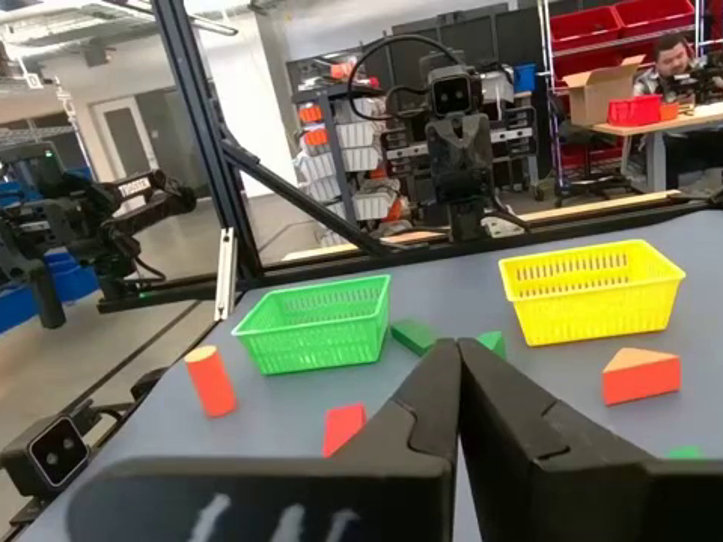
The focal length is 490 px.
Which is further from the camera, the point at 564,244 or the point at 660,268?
the point at 564,244

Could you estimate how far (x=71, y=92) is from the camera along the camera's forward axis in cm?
395.7

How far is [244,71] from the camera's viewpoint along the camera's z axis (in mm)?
4206

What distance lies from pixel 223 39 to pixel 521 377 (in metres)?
4.641

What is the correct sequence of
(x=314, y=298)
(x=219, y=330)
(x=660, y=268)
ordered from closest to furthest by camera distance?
(x=660, y=268), (x=314, y=298), (x=219, y=330)

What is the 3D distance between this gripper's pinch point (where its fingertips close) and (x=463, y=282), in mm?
533

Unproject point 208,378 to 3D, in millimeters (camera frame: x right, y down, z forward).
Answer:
(-136, 97, 451)

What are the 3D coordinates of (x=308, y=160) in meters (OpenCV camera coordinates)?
(-0.302, -0.643, 2.881)

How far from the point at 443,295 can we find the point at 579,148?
11.782 feet

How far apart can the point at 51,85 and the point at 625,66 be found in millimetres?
3925

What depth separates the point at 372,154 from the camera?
2.907 metres

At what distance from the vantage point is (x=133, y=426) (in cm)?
47.6

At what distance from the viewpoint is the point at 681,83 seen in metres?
2.374

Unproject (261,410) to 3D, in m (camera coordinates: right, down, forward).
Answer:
(-0.089, 0.126, 0.451)

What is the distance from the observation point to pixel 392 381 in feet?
1.457

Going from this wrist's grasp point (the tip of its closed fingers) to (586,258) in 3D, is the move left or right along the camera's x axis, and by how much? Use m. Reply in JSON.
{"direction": "right", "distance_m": 0.218}

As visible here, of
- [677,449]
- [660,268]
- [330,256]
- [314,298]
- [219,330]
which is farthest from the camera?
[330,256]

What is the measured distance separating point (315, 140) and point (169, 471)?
2959 mm

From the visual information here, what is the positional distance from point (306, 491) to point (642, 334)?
46.4 cm

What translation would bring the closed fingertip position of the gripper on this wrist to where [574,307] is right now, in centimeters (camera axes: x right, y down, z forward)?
(16.8, 1.3, 30.7)

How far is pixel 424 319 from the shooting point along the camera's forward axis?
55.2 cm

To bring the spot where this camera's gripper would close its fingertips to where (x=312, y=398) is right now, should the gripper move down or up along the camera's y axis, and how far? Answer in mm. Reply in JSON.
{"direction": "down", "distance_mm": 96}

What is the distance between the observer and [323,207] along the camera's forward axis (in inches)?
29.55

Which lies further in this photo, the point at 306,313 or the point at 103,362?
the point at 103,362

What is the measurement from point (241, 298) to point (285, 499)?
760 millimetres

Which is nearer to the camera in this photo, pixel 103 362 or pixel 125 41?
pixel 103 362

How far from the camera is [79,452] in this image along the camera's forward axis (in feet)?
1.420
